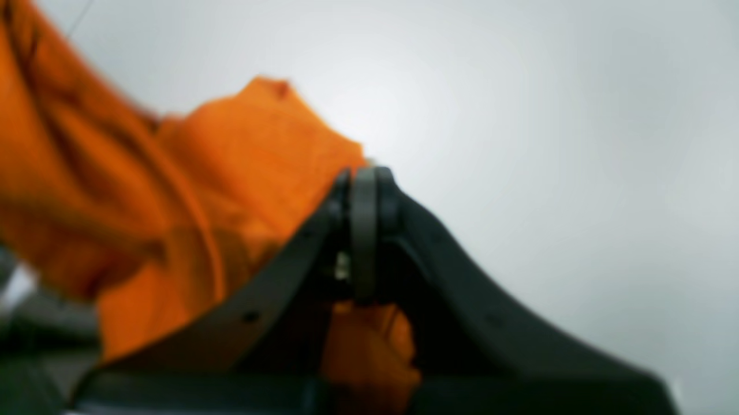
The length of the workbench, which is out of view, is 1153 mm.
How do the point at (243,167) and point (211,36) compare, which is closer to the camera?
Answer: The point at (243,167).
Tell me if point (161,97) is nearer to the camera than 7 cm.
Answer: No.
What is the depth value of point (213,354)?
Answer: About 4.9 cm.
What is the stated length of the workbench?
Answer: 1153 mm
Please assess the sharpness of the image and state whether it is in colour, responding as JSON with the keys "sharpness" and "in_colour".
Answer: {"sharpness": "blurry", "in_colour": true}
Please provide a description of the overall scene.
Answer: A rumpled orange cloth occupies the left side and lower centre of the view, above a plain, pale grey surface. The dark jaws of a gripper extend from the bottom edge and meet near the centre, against the cloth. A darker area is visible in the lower left corner.
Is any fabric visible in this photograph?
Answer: Yes, fabric is visible in the photograph.
